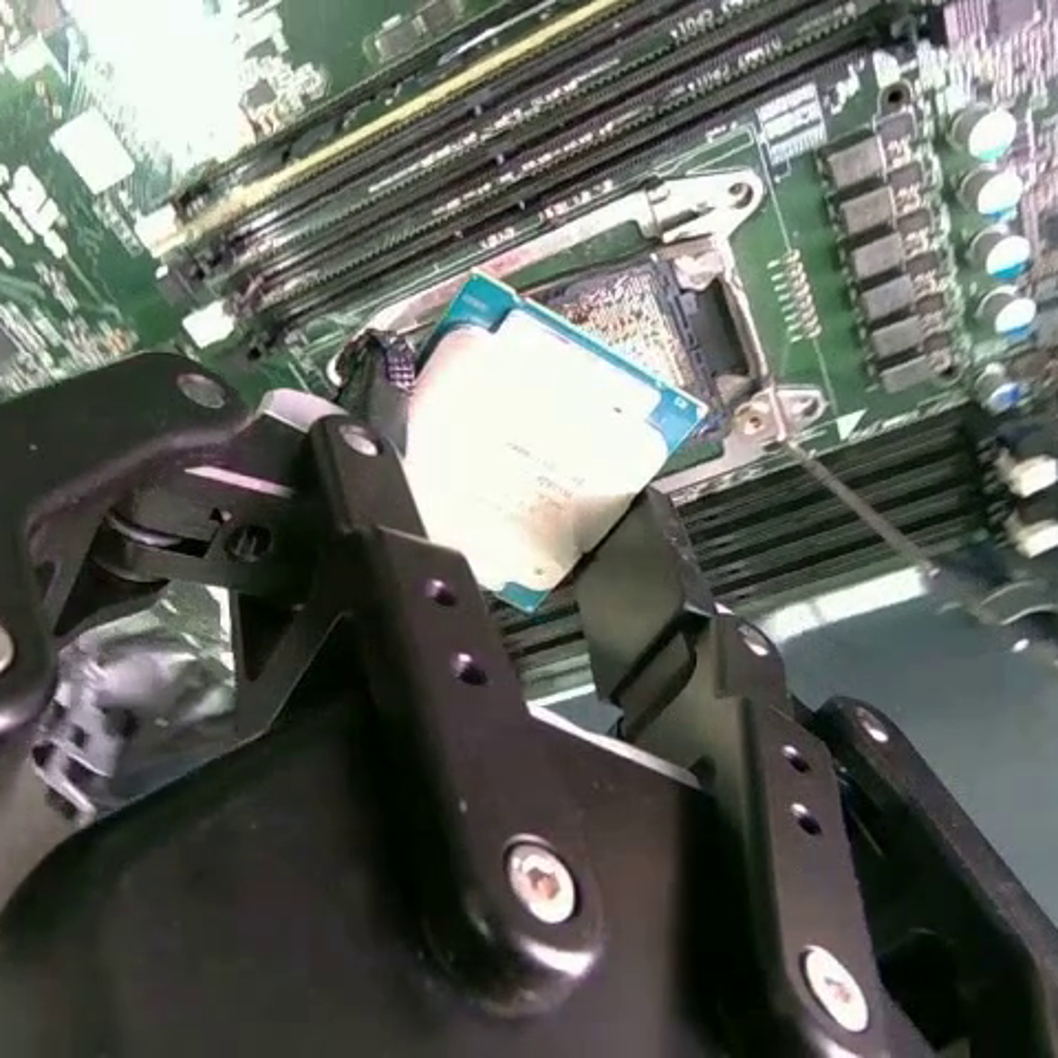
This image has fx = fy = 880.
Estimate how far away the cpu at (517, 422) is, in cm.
15.5
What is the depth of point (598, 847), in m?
0.079
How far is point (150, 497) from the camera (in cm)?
10.2
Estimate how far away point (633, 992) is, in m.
0.067
